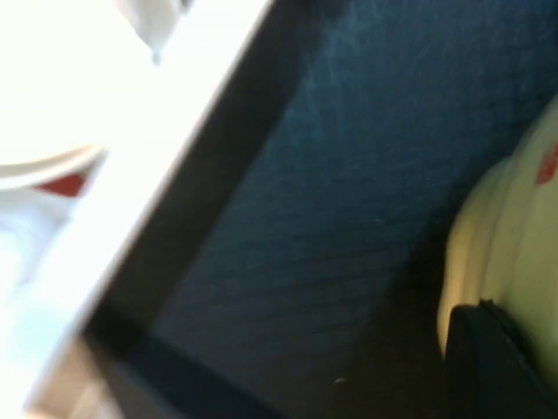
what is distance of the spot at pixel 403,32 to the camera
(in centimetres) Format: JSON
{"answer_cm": 20.7}
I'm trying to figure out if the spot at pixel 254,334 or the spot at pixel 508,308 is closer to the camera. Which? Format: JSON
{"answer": "spot at pixel 508,308"}
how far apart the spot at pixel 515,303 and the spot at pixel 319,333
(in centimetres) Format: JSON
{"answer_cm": 12.9}
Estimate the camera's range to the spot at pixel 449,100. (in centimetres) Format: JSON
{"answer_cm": 21.1}
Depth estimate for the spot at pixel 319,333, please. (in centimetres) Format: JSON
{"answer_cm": 22.1}
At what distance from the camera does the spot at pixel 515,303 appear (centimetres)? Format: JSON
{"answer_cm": 10.0}
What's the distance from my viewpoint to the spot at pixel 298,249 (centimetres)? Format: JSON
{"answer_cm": 21.7}
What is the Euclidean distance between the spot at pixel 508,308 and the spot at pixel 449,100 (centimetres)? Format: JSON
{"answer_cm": 12.7}
